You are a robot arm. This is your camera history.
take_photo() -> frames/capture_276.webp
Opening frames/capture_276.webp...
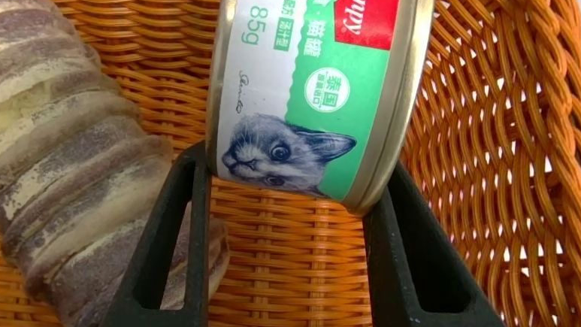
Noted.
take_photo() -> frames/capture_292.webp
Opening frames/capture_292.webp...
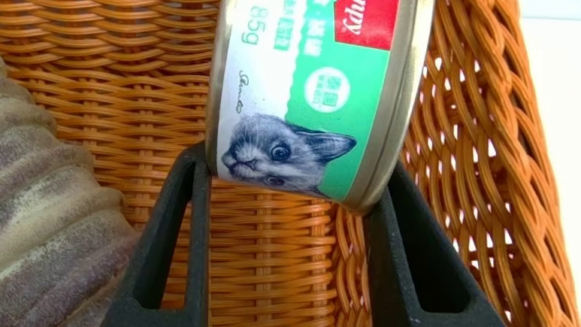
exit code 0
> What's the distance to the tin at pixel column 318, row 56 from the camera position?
4.0 inches.
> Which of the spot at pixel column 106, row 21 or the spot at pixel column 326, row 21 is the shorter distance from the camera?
The spot at pixel column 326, row 21.
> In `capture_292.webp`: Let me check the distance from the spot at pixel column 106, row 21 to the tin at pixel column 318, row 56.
4.9 inches.
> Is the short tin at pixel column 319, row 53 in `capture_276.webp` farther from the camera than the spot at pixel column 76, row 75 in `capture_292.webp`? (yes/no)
No.
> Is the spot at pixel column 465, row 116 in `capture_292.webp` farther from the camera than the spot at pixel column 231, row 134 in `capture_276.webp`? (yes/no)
Yes.
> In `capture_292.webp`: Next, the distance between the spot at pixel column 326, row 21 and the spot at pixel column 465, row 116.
2.7 inches.
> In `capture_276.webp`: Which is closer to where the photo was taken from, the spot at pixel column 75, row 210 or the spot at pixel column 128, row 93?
The spot at pixel column 75, row 210.
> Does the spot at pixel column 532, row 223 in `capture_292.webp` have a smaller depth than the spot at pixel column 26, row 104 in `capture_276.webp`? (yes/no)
Yes.
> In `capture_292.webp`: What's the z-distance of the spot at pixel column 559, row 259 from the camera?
5.0 inches.
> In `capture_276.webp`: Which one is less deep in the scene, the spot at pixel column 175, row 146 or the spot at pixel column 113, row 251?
The spot at pixel column 113, row 251.
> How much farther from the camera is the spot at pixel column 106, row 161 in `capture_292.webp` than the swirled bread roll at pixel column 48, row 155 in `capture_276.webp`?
1.5 inches.
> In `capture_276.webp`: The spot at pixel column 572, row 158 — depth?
5.8 inches.
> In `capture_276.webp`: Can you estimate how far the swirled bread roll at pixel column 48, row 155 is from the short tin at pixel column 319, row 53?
4.2 inches.
